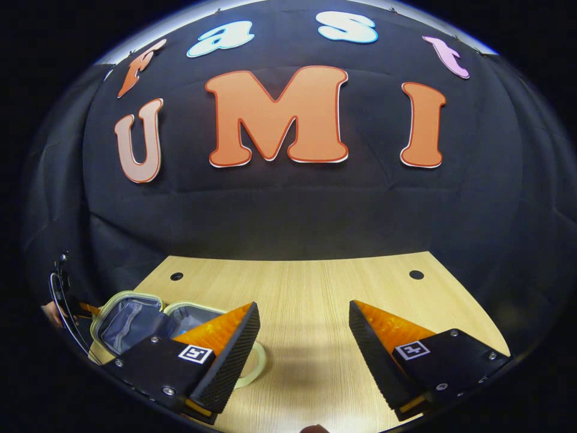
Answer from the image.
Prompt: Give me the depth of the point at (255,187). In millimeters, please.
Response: 513 millimeters

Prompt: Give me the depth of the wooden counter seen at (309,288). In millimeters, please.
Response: 525 millimeters

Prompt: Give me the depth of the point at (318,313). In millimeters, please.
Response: 434 millimeters

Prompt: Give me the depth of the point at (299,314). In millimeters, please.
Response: 437 millimeters

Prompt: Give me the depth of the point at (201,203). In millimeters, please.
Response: 546 millimeters

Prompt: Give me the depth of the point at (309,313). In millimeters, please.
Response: 438 millimeters

